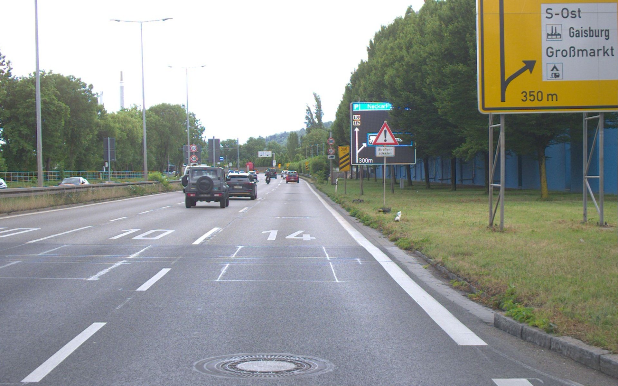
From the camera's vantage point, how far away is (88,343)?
31.3 ft

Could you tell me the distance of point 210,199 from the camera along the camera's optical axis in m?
44.2

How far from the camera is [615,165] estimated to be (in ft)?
178

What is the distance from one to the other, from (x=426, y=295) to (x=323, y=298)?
53.2 inches

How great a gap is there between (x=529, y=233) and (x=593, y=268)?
7156 millimetres

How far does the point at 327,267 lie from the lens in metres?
17.3

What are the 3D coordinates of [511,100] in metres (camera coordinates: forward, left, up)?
(22.30, -4.15, 1.79)

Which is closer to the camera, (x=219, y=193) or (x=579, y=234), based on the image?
(x=579, y=234)

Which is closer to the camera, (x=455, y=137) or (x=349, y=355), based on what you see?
(x=349, y=355)

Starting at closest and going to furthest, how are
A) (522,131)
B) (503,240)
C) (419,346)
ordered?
1. (419,346)
2. (503,240)
3. (522,131)

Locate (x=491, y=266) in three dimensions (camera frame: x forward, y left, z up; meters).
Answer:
(15.68, -2.63, -1.09)

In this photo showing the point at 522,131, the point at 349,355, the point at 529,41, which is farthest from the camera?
the point at 522,131

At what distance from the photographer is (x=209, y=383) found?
7.87m

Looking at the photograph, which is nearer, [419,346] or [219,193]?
[419,346]

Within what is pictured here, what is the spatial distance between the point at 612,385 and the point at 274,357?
2.68 meters

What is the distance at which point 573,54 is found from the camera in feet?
73.3

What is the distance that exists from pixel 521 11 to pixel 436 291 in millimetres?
10040

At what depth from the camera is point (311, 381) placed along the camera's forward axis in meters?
7.95

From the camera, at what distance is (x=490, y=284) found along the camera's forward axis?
13906 mm

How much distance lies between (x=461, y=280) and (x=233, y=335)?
20.9ft

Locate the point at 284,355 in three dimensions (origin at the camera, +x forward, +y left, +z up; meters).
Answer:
(8.99, 0.18, -1.35)

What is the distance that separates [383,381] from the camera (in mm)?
7985

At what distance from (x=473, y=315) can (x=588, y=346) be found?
302cm
